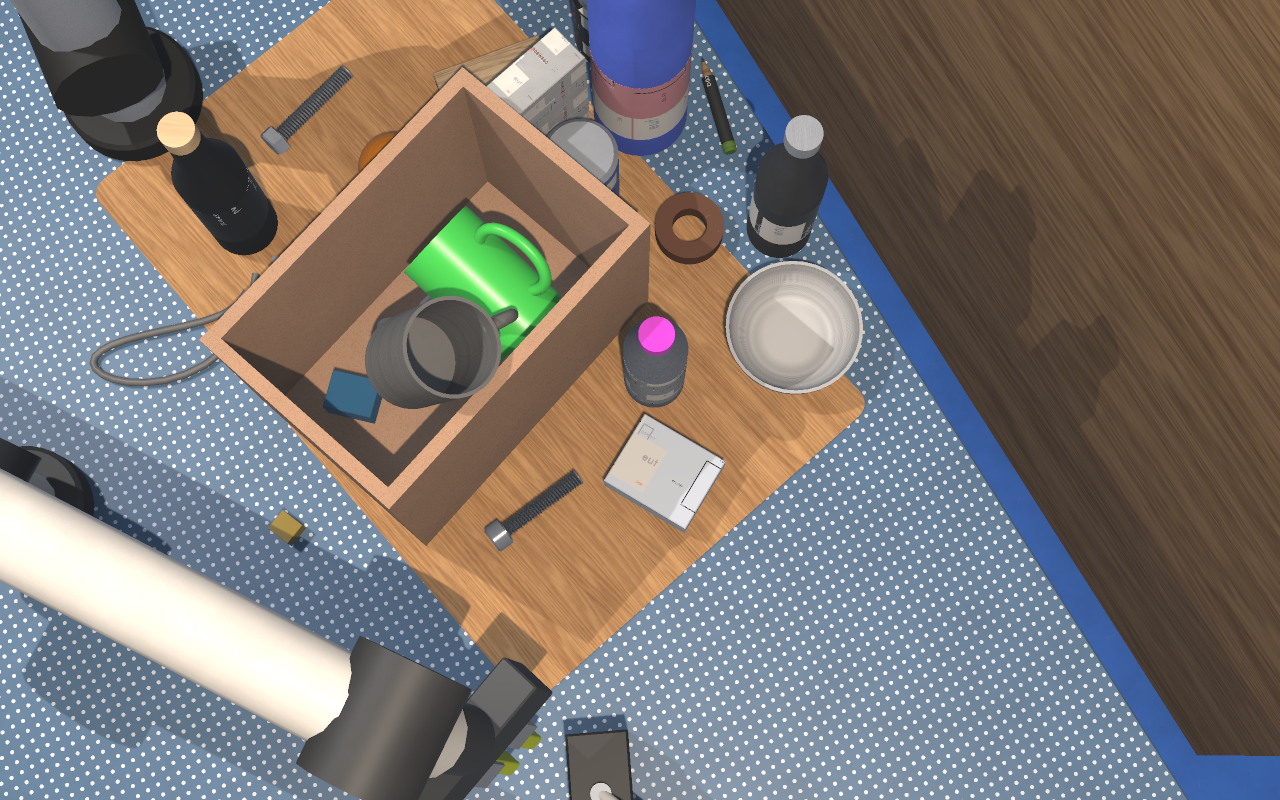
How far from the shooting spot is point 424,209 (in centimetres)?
140.1

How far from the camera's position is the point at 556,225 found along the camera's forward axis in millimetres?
1431

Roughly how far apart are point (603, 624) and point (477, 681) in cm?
12.0

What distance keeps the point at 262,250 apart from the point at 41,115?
253 millimetres

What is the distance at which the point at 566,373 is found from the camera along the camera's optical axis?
1.39m

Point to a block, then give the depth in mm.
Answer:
(352, 397), 1414 mm

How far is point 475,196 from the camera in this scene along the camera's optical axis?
4.870 feet

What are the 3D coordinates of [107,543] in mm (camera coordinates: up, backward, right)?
(-92, -1023, -341)

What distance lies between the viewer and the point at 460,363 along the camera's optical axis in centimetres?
129.5

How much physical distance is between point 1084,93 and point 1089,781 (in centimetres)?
59.8

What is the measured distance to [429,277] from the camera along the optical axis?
1.29 m

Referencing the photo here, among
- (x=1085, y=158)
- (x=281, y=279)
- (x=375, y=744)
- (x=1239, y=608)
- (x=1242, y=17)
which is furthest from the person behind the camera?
(x=1239, y=608)

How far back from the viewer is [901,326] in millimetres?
2168

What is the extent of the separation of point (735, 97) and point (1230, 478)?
598 mm

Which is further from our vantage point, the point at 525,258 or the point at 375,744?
the point at 525,258

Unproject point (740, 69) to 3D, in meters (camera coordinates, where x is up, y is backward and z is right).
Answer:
(0.465, -2.248, 0.142)

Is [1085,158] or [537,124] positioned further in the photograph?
[1085,158]

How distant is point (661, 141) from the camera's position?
1474 mm
